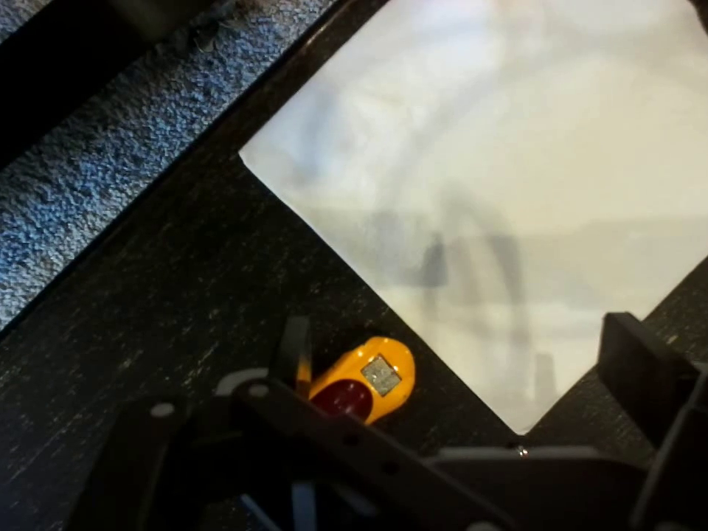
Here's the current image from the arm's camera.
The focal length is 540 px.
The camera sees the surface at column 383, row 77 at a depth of 20.1 centimetres.
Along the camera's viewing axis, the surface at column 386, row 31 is 19.9 centimetres out.
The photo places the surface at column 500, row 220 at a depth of 21.6 centimetres.
